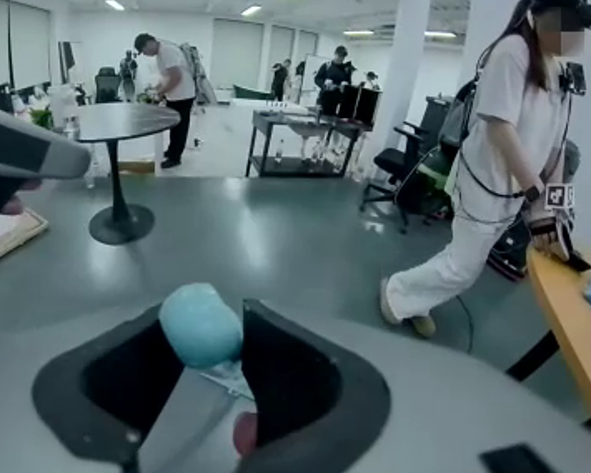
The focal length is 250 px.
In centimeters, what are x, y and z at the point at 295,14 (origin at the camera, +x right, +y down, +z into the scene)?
(30.9, -484.3, 432.9)

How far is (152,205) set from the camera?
156.9cm

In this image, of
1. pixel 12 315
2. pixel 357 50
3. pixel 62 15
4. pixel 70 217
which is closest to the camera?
pixel 12 315

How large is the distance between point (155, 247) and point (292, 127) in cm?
156.1

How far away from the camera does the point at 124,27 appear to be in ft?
11.117

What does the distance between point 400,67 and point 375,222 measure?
5.283 ft

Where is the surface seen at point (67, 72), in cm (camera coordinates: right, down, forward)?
(-484.3, -340.7, 319.1)

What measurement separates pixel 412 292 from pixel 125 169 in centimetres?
237.5

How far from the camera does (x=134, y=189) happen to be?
5.459 feet

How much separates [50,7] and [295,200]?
610.5 cm

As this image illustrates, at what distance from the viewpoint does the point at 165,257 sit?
126.1cm

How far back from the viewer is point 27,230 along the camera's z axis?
96.1 cm

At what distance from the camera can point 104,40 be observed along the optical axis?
132.84 inches

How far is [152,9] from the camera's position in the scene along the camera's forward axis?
132.72 inches

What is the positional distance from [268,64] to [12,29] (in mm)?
5478

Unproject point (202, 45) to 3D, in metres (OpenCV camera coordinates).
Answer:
(-1.900, -4.231, 4.290)

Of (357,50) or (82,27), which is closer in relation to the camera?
(82,27)

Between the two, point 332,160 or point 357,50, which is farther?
point 357,50

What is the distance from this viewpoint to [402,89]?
2307 millimetres

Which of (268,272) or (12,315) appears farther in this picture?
(268,272)

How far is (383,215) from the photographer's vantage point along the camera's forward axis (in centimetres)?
220.1

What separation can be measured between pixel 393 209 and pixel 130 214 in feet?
7.037

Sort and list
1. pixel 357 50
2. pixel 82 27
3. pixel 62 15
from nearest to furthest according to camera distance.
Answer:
pixel 62 15 → pixel 82 27 → pixel 357 50
